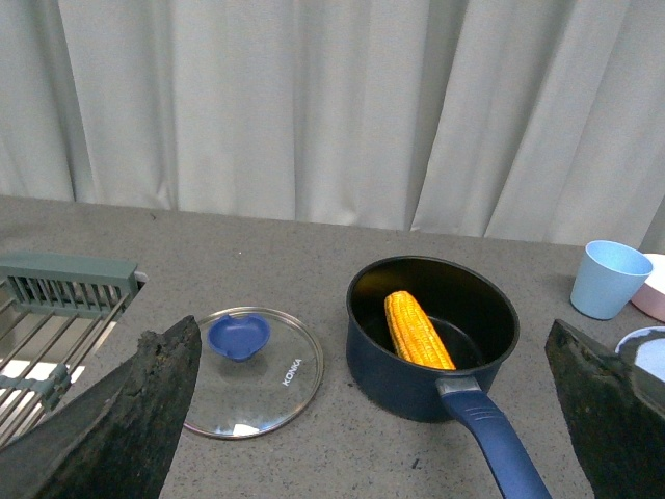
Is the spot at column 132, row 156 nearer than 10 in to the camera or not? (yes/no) No
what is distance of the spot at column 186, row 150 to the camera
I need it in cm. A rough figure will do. 67 cm
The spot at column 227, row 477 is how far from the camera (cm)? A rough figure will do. 35 cm
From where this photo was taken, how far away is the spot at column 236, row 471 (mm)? 352 mm
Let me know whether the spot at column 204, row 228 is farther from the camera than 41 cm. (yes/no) Yes
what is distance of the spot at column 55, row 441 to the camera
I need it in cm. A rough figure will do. 6 cm
